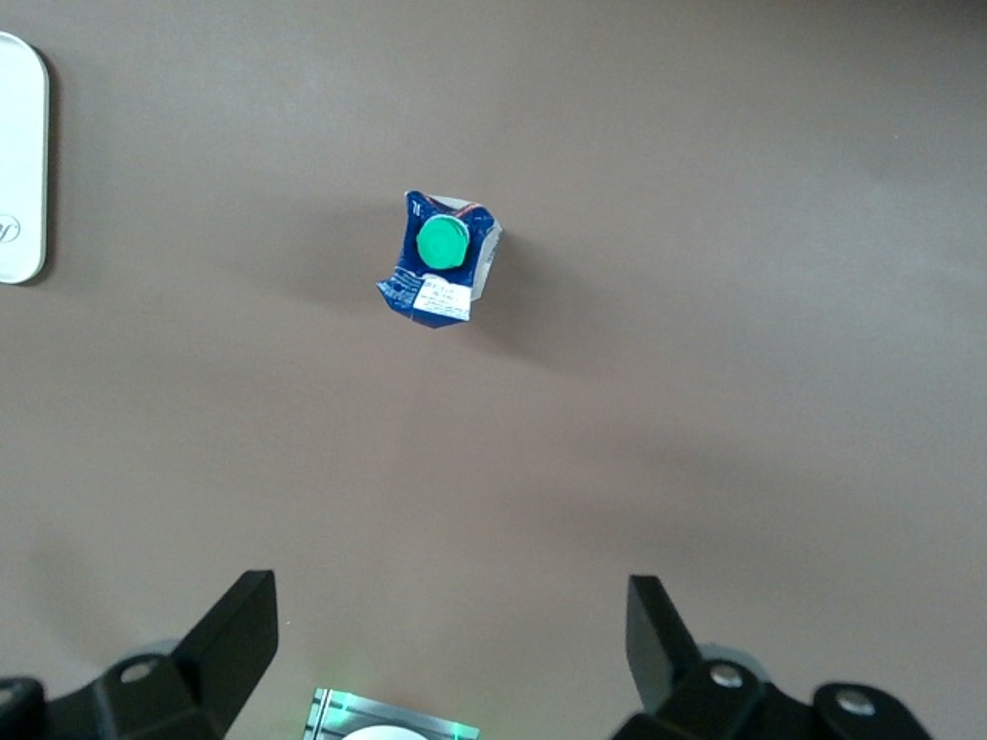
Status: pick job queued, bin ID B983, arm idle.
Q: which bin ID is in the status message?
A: Bin ID B983
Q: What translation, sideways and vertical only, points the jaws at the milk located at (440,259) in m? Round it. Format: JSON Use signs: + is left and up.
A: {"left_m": 0.02, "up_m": 0.10}
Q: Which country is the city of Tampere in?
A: Tampere is in Finland.
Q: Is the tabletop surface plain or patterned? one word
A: Plain
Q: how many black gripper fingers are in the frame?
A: There are two black gripper fingers.
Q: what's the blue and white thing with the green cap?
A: A small drink carton
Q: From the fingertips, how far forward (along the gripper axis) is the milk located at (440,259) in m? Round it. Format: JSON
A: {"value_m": 0.22}
